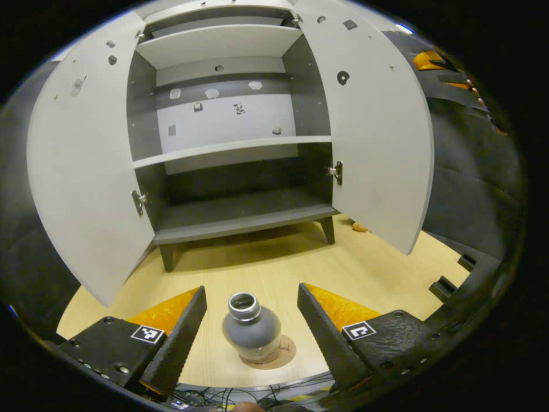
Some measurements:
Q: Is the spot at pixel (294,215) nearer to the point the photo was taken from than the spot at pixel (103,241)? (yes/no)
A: No
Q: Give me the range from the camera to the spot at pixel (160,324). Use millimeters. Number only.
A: 68
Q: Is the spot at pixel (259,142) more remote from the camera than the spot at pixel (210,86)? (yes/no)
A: No
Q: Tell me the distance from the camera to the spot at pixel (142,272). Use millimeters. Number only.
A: 376
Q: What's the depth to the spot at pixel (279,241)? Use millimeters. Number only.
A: 504
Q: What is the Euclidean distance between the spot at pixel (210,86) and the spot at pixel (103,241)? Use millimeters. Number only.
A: 614
